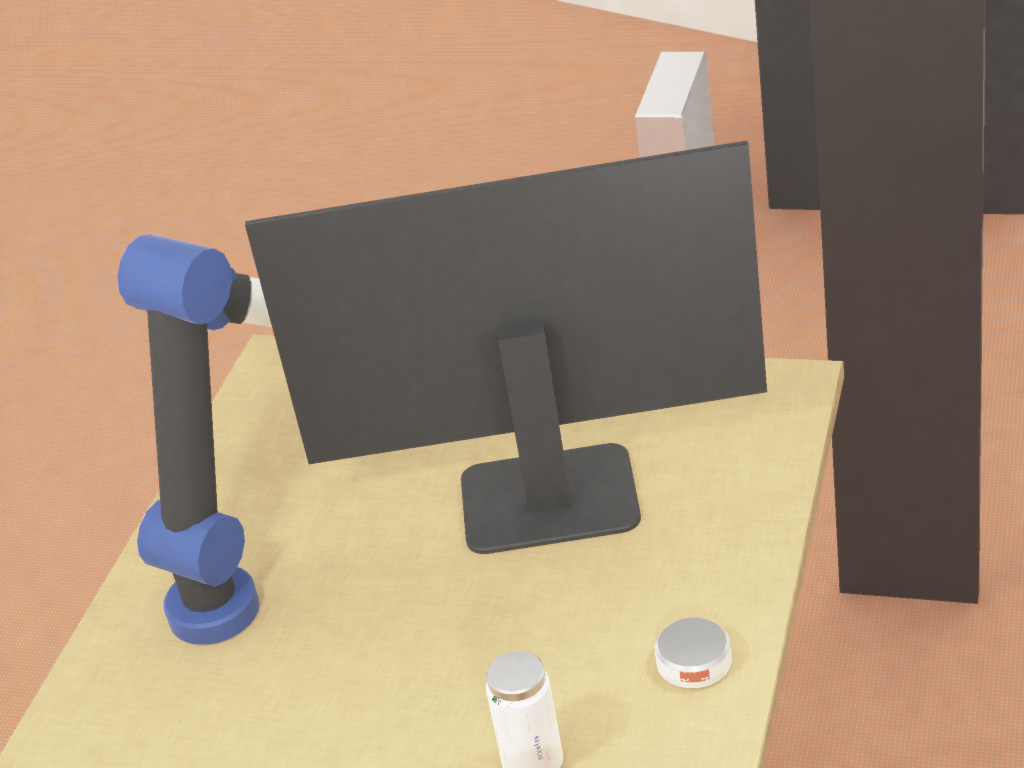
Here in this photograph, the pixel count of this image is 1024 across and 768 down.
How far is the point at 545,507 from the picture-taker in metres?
2.38

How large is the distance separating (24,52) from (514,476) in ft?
12.90

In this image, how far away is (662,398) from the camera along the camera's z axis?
91.72 inches

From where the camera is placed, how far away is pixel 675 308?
2.25 m

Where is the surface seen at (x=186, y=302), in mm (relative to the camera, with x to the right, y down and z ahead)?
(-357, -89, 2089)

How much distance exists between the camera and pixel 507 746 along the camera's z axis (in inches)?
79.48

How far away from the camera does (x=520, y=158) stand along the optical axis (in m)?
4.96

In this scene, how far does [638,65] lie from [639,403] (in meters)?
3.08

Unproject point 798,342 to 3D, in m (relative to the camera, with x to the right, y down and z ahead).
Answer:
(0.627, -0.091, 4.166)

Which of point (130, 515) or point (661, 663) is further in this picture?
point (130, 515)

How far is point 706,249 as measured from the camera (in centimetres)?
220.4

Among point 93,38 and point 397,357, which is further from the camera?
point 93,38

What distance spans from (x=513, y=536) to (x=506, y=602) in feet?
0.35

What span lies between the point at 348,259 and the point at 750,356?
1.652 ft

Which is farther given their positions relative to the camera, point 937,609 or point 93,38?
point 93,38

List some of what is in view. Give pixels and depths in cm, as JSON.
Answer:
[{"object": "monitor", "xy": [520, 325], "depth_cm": 224.5}]

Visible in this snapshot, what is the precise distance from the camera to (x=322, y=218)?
214.1 centimetres

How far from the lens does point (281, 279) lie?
2.19 meters
